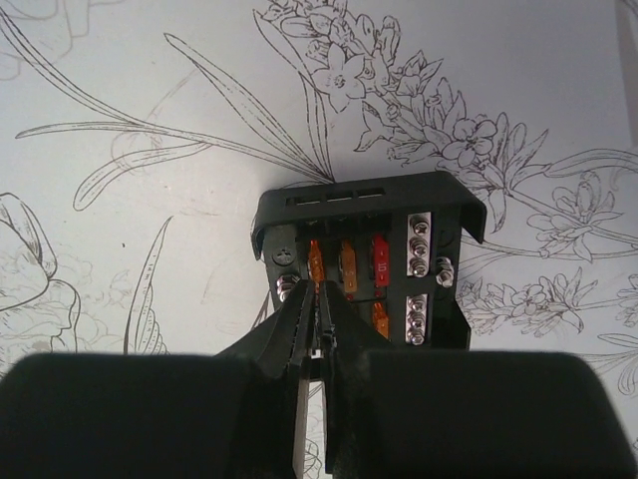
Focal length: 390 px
From the end effector fingertips to the orange fuse at pixel x=349, y=259 it is 2.1 cm.
Ignoring sideways offset, the fuse box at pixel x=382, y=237 is ahead of the fingertips along the tool axis by 1.8 cm.
Lining my fingers up with the fuse box takes a sideways move of 2.9 cm to the right.
